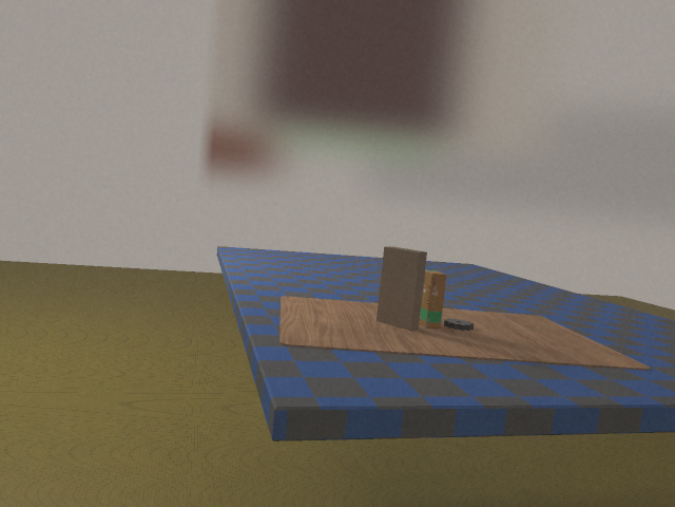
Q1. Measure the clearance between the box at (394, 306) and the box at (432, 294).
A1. 1.7 cm

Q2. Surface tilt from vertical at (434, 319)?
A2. 0 degrees

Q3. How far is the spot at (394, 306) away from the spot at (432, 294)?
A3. 5.4 cm

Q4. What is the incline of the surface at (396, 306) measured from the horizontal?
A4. 90 degrees

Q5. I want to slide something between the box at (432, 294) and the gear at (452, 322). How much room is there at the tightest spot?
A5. 1.3 cm

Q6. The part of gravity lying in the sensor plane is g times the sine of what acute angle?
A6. 84 degrees

